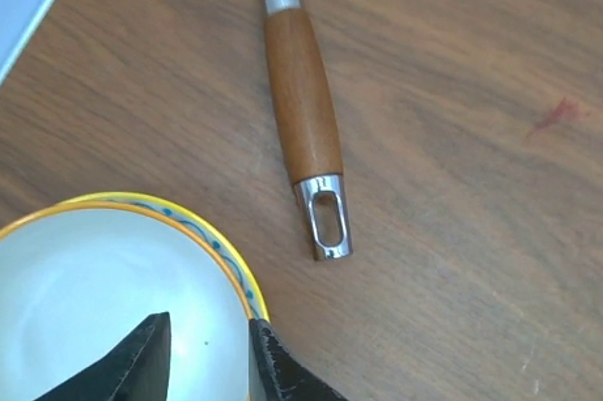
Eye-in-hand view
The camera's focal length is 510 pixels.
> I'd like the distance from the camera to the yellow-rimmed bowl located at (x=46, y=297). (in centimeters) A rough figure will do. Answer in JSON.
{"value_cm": 19}
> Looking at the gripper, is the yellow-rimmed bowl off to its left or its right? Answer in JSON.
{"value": "left"}
